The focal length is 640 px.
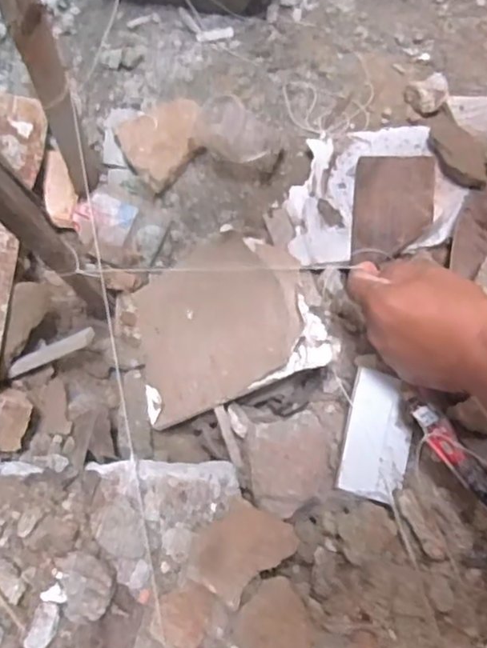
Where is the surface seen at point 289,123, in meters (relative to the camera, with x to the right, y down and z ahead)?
(0.048, -0.211, 0.658)

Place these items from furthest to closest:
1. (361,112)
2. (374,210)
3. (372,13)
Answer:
(372,13) > (361,112) > (374,210)

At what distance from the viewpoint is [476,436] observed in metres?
0.471

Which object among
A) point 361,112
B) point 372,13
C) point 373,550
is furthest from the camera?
point 372,13

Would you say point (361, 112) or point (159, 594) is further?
point (361, 112)

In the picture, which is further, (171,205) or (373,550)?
(171,205)

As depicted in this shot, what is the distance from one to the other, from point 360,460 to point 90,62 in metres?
0.534

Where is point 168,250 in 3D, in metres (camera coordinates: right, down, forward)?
(-0.074, -0.074, 0.630)

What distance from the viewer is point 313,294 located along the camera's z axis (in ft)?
1.888

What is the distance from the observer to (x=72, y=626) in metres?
0.439

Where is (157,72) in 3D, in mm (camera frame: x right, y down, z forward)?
(-95, -279, 687)

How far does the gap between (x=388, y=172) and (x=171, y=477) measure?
33.8cm

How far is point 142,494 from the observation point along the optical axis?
47.6cm

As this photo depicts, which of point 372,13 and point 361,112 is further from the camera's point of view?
point 372,13

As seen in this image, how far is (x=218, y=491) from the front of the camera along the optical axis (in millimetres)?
477

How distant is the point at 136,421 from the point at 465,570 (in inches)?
10.83

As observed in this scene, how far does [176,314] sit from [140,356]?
54 millimetres

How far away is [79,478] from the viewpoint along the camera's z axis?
0.469m

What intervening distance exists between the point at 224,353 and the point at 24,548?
197mm

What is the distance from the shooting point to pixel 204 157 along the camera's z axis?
63.4cm

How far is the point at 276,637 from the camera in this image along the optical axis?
1.391ft

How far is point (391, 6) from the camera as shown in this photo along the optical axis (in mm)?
727

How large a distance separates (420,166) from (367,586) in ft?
1.221
